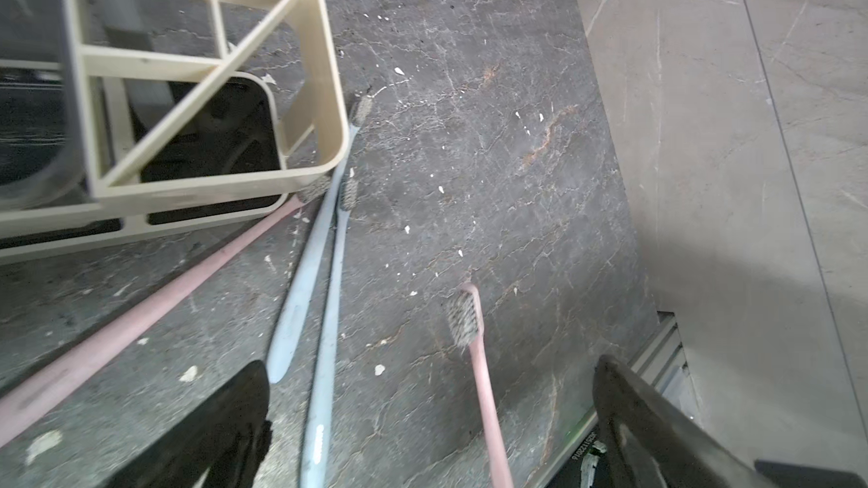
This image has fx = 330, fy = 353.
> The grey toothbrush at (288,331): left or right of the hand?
left
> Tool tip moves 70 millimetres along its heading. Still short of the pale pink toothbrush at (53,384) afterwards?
no
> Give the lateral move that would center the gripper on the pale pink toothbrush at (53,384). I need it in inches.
left by 6.5 inches
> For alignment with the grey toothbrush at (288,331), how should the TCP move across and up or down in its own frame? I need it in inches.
left by 3.5 inches, down by 2.8 inches
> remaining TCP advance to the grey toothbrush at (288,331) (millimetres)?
81 millimetres
